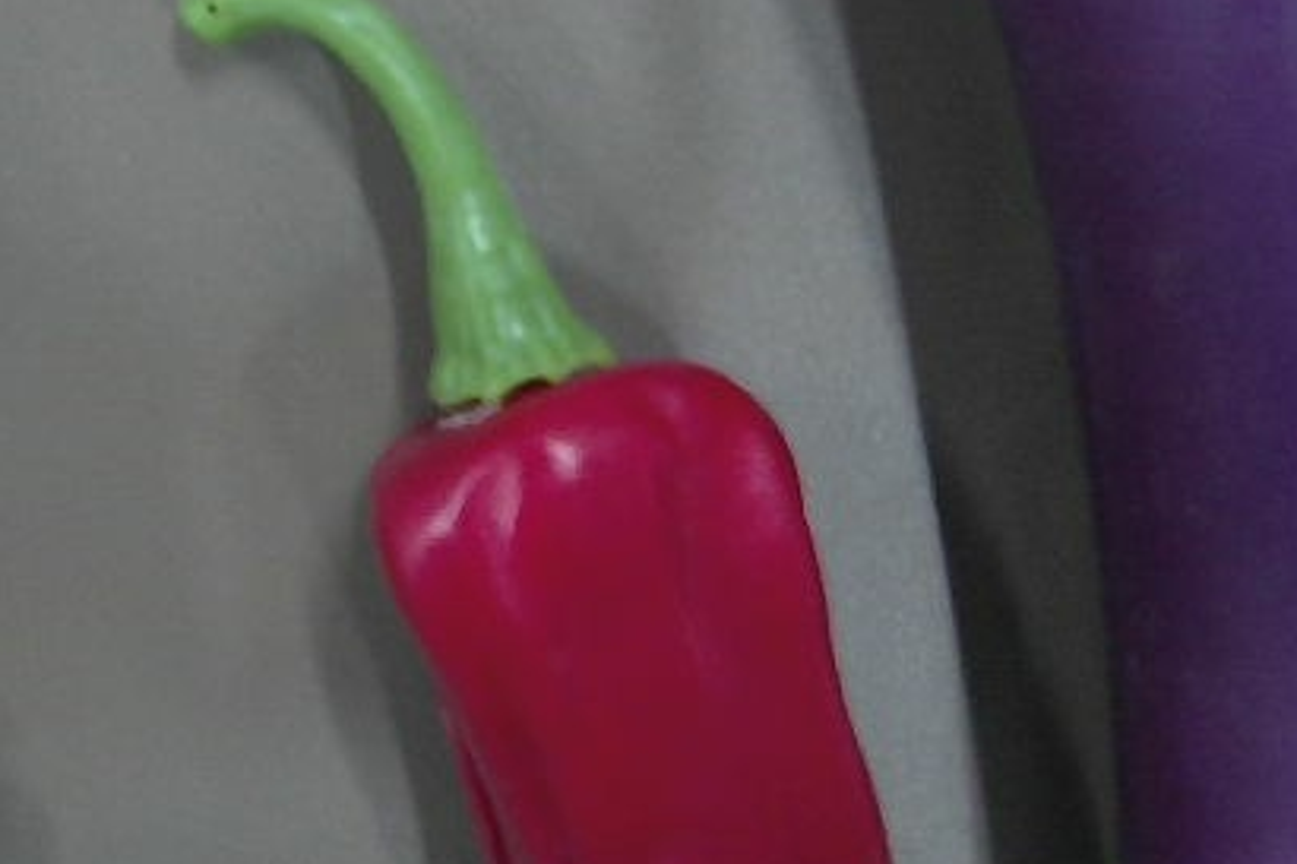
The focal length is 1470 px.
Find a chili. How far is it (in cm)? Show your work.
Pixel: (653, 742)
Opposite edges: (384, 568), (780, 437)
Apparent size = sqrt((780 - 384)^2 + (568 - 437)^2) = 417 px
Physical size: about 4.0 cm
Depth = focal length * physical size / apparent size = 1470 * 4.0 / 417 = 14.1 cm
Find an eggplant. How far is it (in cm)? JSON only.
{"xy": [1238, 175], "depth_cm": 12.5}
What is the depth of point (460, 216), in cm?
14.4
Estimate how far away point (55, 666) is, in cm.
16.2
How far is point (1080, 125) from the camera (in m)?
0.132
